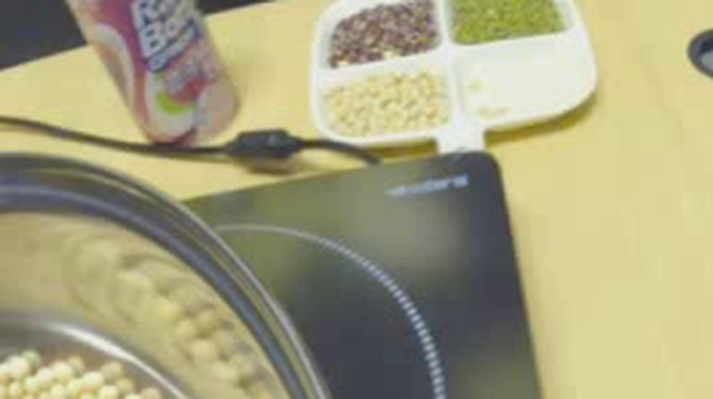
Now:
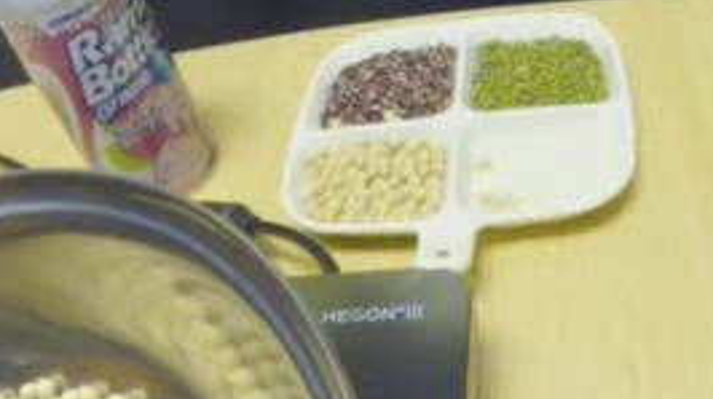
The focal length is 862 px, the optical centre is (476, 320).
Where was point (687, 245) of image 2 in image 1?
[647, 136]
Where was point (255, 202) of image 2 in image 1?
[292, 126]
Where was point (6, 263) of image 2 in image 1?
moved
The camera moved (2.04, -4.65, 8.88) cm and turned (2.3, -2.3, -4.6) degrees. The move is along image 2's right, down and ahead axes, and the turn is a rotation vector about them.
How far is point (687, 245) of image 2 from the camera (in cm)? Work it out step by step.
In image 1: (647, 136)
Lens distortion: too large to triangulate
Depth ≈ 32.2 cm
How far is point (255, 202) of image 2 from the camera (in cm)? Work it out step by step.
In image 1: (292, 126)
Lens distortion: too large to triangulate
Depth ≈ 37.6 cm
